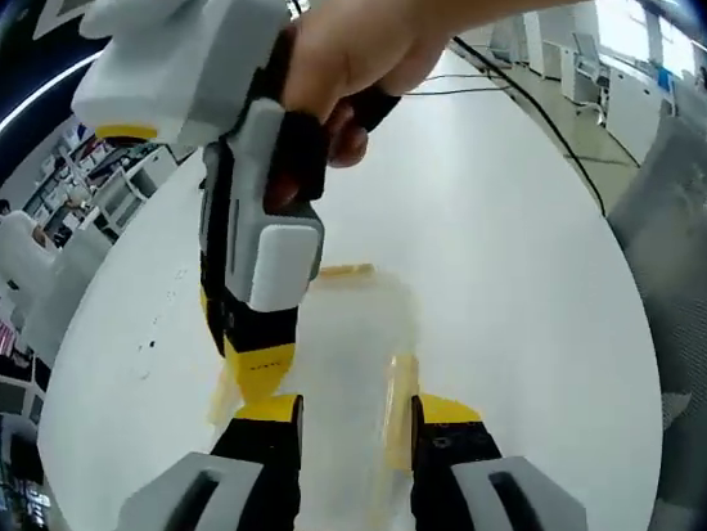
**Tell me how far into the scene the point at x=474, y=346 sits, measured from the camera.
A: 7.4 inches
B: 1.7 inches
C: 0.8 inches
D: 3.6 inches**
A

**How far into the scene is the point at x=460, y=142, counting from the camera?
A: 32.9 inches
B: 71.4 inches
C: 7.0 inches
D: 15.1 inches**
D

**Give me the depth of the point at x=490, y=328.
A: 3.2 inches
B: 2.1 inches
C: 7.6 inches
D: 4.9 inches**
C

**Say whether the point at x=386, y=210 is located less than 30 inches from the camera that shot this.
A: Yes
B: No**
A

